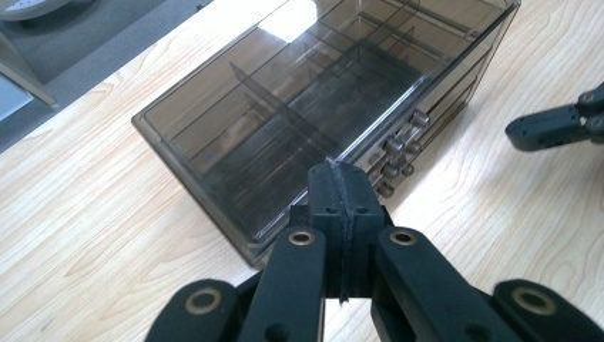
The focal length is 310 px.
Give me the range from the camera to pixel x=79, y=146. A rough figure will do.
332 mm.
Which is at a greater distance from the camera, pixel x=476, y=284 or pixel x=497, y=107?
Pixel x=497, y=107.
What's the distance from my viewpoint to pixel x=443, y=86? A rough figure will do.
195 mm.
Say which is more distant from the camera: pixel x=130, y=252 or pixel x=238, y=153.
Pixel x=130, y=252.
